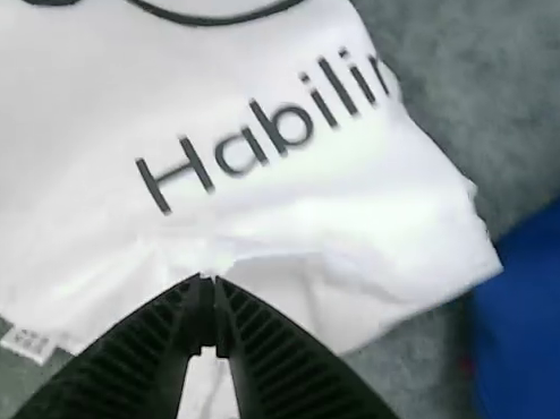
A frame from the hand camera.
Q: the depth at point (28,118)? (Unit: cm) Round it.
A: Point (28,118) sits about 16 centimetres away.
Q: How far is point (323,284) from where the picture was taken? (Unit: cm) Round it.
A: Point (323,284) sits about 17 centimetres away.
Q: If you measured from the camera, would point (99,343) or point (132,116) be closer?
A: Point (99,343), I think.
Q: Find the distance between point (161,301) and the camera. (Unit: cm) Round it.
A: Maybe 12 centimetres.
Q: Is point (152,76) at less than 7 centimetres from the camera? Yes or no?
A: no
